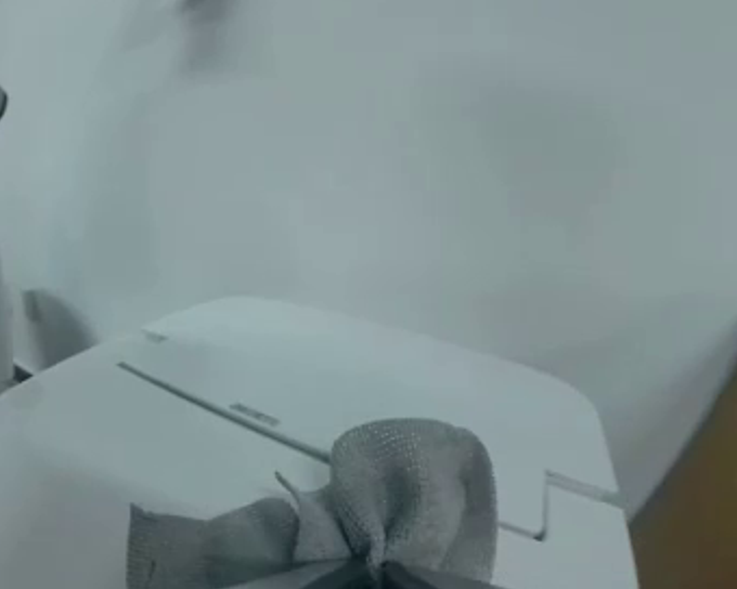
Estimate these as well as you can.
[INFO] larger camera distance the lid at (87, 473) or the spot at pixel (334, 254): The spot at pixel (334, 254)
[INFO] the spot at pixel (571, 156) depth: 33.8cm
[INFO] range the spot at pixel (100, 457) to the lid at (87, 473): 1.1cm
